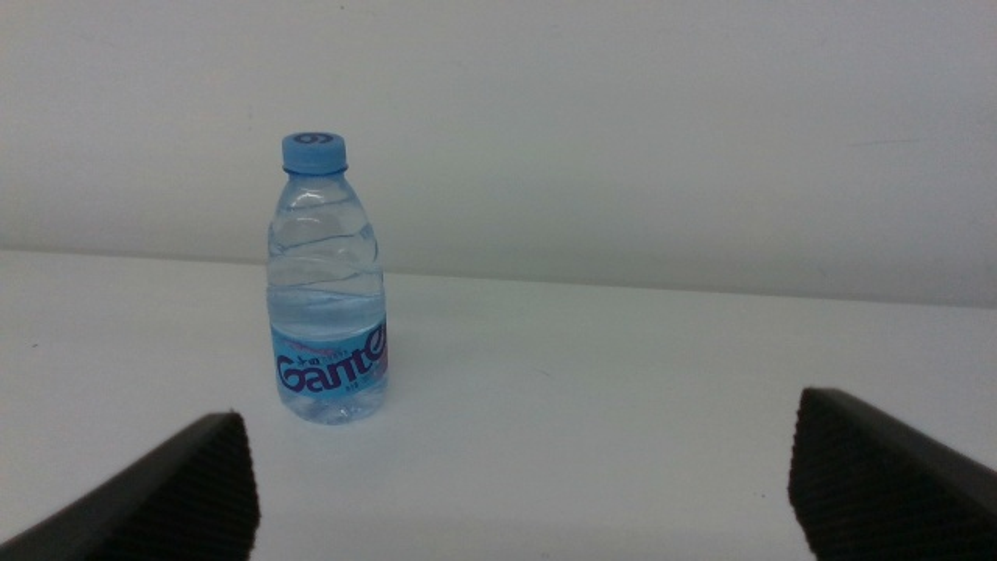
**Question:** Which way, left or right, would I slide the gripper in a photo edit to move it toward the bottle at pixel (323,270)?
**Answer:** left

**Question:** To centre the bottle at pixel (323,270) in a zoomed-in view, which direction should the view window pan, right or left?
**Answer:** left

